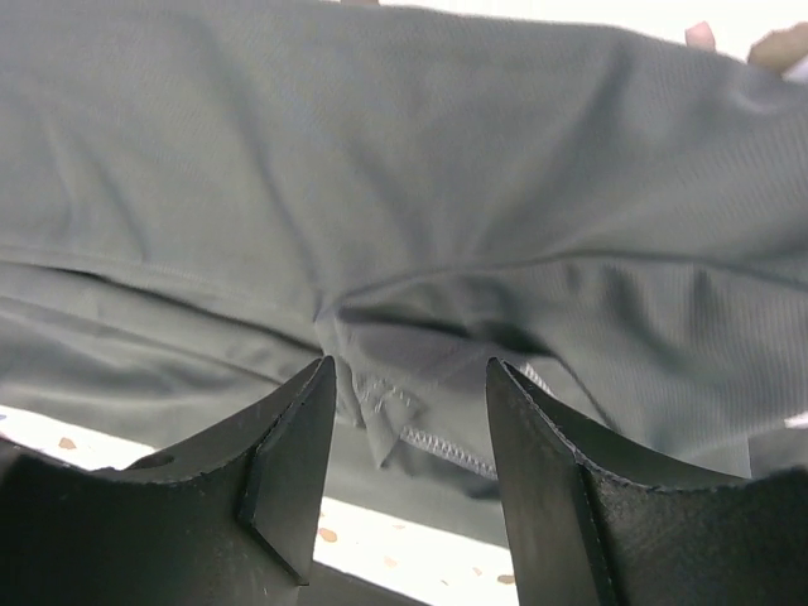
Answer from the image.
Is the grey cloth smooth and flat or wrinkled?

The grey cloth is wrinkled, with several folds in it.

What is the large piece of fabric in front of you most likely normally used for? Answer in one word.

Wearing

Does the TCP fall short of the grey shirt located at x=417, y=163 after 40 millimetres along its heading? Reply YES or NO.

YES

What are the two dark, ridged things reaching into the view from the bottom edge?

They are the fingers of your gripper.

